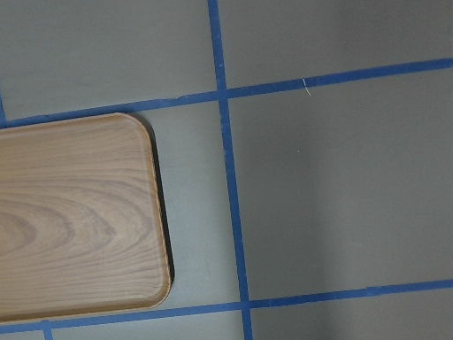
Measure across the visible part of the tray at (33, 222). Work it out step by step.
Physical span ≈ 22.5 cm
Opposite edges: (17, 128), (43, 317)
Span in the image = sqrt((43 - 17)^2 + (317 - 128)^2) = 191 px
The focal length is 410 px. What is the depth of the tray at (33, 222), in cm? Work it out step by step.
Depth = focal length * physical span / span in the image = 410 * 22.5 / 191 = 48.3 cm
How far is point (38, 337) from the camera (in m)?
0.502
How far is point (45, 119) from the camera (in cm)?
44.6
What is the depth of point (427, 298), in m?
0.468
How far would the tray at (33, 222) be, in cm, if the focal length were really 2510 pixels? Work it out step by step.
Depth = focal length * physical span / span in the image = 2510 * 22.5 / 191 = 295.7 cm
